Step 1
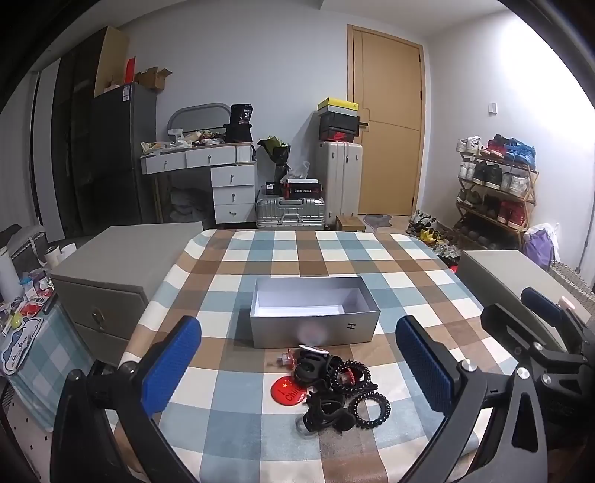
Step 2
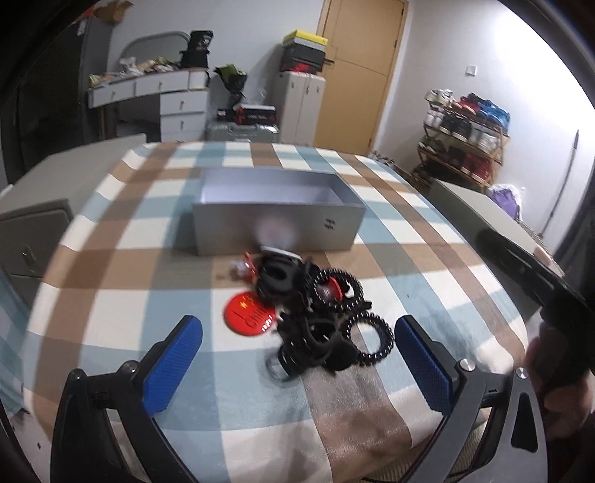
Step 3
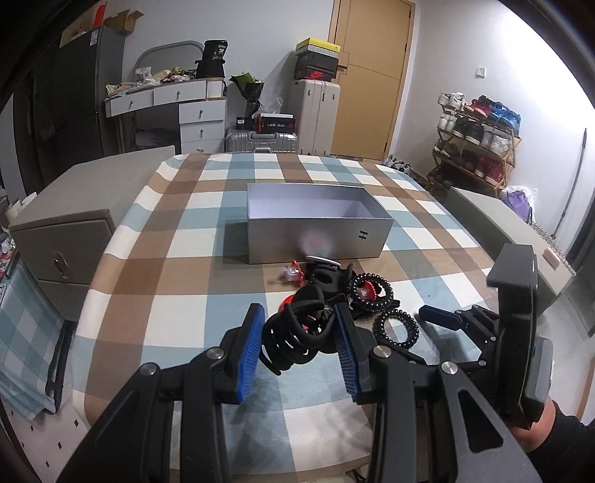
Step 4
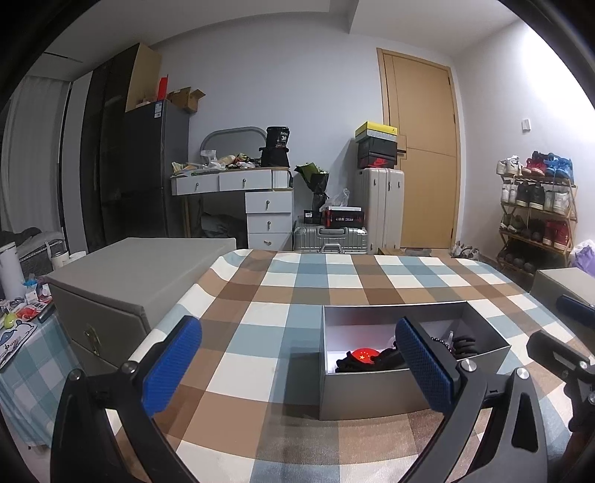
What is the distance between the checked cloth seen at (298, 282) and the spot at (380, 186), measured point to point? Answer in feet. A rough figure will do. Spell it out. four feet
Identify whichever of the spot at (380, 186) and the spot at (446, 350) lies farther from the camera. the spot at (380, 186)
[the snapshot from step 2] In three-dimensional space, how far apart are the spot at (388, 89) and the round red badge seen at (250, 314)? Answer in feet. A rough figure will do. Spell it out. nine feet
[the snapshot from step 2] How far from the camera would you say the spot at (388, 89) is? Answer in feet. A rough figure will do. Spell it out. six feet
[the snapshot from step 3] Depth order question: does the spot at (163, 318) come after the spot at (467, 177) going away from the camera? no
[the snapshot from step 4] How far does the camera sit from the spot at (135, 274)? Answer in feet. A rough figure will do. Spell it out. one foot
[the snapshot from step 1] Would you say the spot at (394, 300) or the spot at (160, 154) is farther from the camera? the spot at (160, 154)
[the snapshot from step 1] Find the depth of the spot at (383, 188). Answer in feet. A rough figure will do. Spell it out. eight feet
